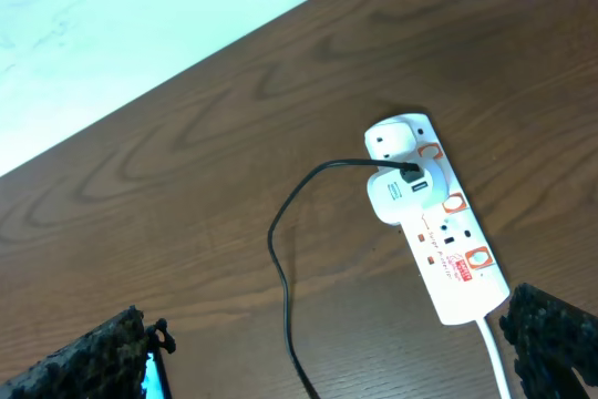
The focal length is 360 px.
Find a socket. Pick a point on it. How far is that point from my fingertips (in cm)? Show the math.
Where the fingertips would meet: pixel (312, 329), depth: about 9.5 cm
Socket: pixel (442, 238), depth: about 33.7 cm
Ahead = object depth - fingertip depth = 33.7 - 9.5 = 24.2 cm
Right of the fingertips: about 12.2 cm
Down from the fingertips: about 0.4 cm
Distance = sqrt(ahead^2 + right^2 + down^2) = sqrt(24.2^2 + 12.2^2 + 0.4^2) = 27.1 cm
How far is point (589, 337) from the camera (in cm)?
6.9
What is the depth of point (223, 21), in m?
0.461
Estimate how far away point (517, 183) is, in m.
0.350
